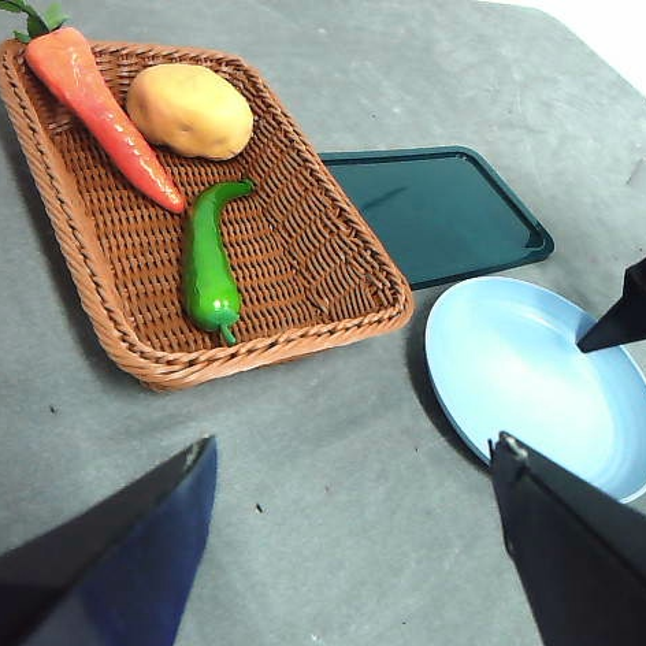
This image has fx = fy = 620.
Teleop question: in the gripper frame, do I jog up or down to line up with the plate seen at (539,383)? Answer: down
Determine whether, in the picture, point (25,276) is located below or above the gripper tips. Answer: above
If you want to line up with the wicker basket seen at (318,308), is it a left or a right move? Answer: left
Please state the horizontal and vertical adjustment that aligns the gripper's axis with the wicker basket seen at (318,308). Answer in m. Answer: 0.027 meters to the left / 0.067 meters down
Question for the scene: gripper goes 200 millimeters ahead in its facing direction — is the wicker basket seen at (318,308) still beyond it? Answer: yes
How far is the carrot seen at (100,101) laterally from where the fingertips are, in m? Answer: 0.167 meters to the left
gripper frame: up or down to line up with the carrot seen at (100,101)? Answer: up
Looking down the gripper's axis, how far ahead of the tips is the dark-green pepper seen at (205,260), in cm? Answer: 26.1 centimeters
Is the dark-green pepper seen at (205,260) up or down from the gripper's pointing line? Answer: down
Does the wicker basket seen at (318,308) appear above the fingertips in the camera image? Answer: yes
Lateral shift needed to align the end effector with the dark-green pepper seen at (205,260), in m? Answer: 0.093 meters to the left
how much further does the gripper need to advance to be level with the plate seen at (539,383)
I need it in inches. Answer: 12.9 inches
